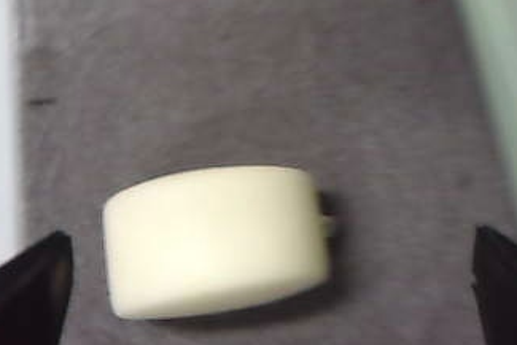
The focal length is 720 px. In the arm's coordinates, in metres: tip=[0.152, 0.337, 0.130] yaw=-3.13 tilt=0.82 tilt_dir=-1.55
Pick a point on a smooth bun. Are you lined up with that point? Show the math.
Smooth bun: at (215, 242)
Where the gripper would land if it went straight down: (272, 327)
Error right in the image ≈ -0.016 m
Error up in the image ≈ 0.017 m
Image right, in the arm's axes = (cos(yaw), sin(yaw)) = (cos(-3.13), sin(-3.13)) = (-1.000, -0.012)
Image up, in the arm's axes = (-sin(yaw), cos(yaw)) = (0.012, -1.000)
Move = error right * image right + error up * image up = -0.016 * (-1.000, -0.012) + 0.017 * (0.012, -1.000) = (0.016, -0.017) m
Target = tip + move = (0.152, 0.337) + (0.016, -0.017) = (0.168, 0.320) m
Length of the move = sqrt(0.016^2 + (-0.017)^2) = 0.023 m
Lined up (within 0.02 m)? 0.023 >= 0.02, so no
